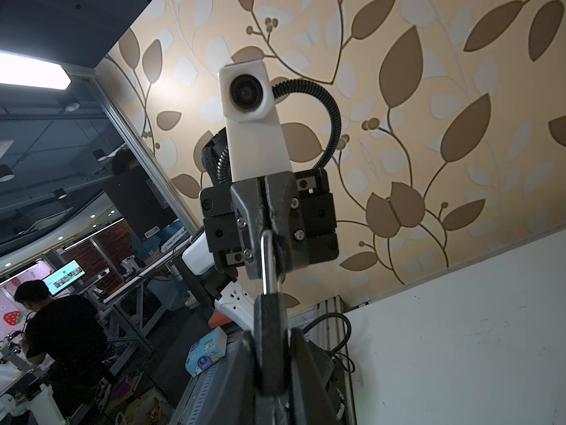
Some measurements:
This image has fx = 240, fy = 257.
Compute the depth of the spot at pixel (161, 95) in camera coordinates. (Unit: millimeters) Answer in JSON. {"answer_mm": 651}
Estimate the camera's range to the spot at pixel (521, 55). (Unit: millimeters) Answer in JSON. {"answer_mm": 526}
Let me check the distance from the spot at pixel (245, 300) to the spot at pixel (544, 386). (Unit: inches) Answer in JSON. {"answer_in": 19.2}
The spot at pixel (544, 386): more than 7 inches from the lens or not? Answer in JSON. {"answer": true}
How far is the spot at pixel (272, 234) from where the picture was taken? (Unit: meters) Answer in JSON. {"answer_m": 0.113}
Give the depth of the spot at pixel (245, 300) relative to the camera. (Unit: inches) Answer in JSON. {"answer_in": 19.4}
